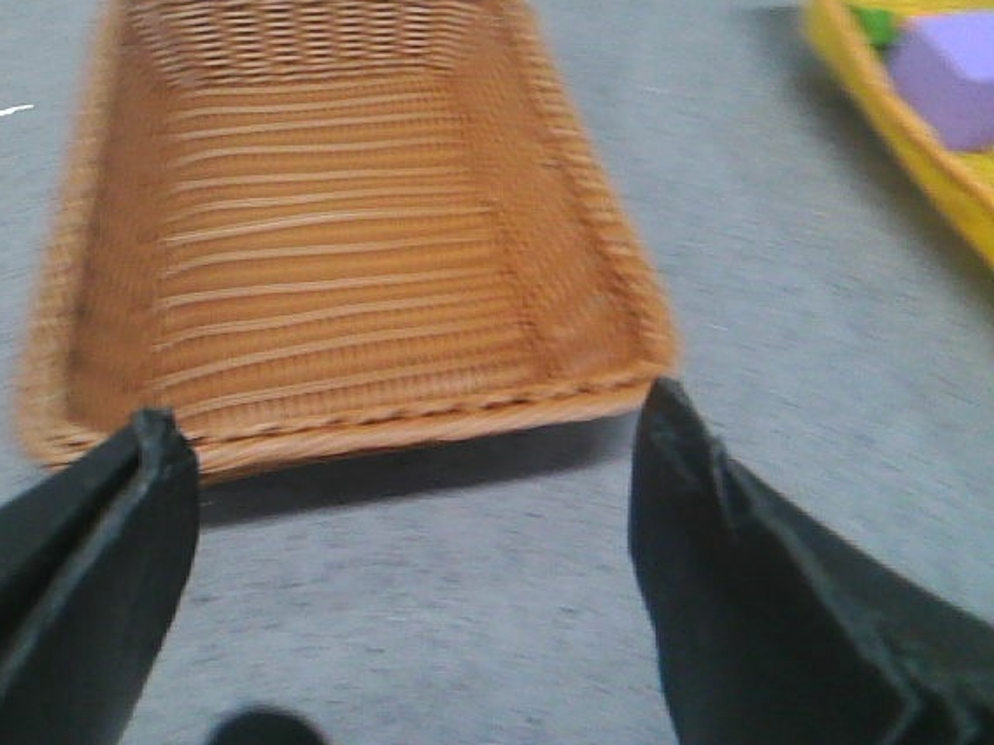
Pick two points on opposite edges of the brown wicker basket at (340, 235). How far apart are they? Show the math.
True size ≈ 23.9 cm
Edges: (53, 238), (613, 201)
Apparent size = √((613 - 53)² + (238 - 201)²) = 561 px
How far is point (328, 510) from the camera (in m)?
0.34
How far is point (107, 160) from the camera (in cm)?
41.0
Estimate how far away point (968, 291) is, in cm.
45.1
